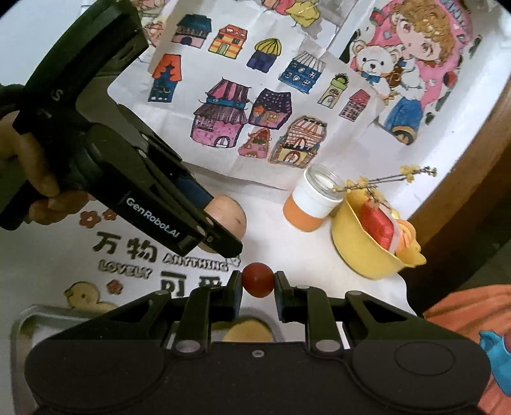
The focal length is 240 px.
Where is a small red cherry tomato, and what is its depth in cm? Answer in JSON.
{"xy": [258, 283], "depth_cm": 14.1}
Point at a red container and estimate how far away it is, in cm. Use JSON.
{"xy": [376, 223], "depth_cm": 38.8}
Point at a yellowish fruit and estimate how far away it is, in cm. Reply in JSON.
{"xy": [247, 332], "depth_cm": 21.4}
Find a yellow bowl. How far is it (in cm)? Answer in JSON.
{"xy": [364, 254], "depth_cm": 37.9}
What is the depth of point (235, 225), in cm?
19.1
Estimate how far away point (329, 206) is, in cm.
39.8
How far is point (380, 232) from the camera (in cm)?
37.2
